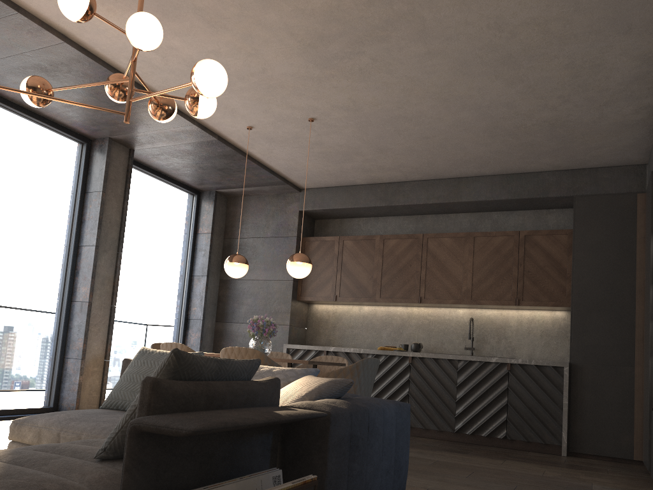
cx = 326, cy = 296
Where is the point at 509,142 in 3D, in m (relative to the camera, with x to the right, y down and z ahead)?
(1.82, -1.52, 5.58)

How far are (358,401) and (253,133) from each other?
3879mm

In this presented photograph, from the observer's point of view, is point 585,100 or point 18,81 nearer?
point 585,100

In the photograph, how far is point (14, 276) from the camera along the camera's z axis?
216 inches

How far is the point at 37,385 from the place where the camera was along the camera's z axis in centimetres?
572

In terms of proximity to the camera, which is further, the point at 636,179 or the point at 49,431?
the point at 636,179

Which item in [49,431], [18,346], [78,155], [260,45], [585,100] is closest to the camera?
[49,431]

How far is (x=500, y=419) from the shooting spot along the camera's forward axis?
6.05m

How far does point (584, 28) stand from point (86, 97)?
4.17 m

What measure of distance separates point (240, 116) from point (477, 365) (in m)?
3.62

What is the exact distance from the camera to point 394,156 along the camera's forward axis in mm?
6182

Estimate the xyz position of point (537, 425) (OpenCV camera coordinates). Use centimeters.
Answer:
(221, 135, 589)

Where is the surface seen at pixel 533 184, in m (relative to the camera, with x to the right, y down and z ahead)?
(2.32, -1.25, 6.31)

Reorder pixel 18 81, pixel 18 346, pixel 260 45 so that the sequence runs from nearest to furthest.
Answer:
1. pixel 260 45
2. pixel 18 81
3. pixel 18 346

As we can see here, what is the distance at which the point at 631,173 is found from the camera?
590 cm

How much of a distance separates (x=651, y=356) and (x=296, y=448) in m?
4.00

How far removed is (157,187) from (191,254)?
105 centimetres

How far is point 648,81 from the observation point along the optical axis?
14.0ft

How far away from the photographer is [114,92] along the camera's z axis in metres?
3.73

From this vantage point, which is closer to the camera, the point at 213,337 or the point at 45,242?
the point at 45,242

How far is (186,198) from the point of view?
25.4 ft

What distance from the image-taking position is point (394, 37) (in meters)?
3.95

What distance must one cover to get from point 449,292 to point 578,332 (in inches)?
58.4
